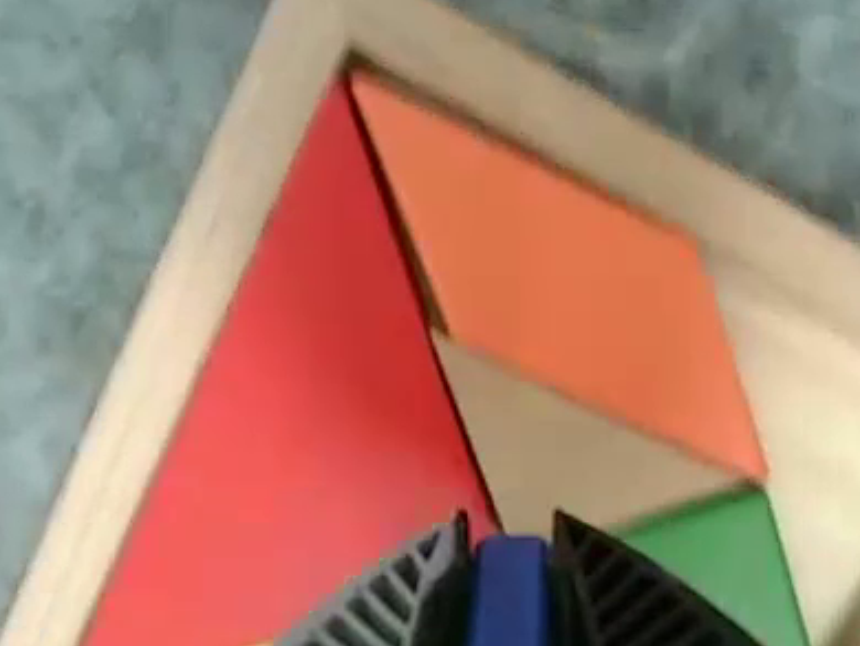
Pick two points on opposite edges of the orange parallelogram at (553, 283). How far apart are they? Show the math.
Real size ≈ 2.4 cm
Endpoints: (512, 366), (600, 191)
Size in the image = sqrt((600 - 512)^2 + (366 - 191)^2) = 196 px
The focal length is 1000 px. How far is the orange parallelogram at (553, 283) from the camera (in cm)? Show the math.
Depth = focal length * real size / size in the image = 1000 * 2.4 / 196 = 12.2 cm
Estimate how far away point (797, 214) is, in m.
0.122
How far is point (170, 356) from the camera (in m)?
0.127
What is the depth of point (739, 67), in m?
0.120
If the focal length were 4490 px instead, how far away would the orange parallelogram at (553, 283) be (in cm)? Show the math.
Depth = focal length * real size / size in the image = 4490 * 2.4 / 196 = 55.0 cm
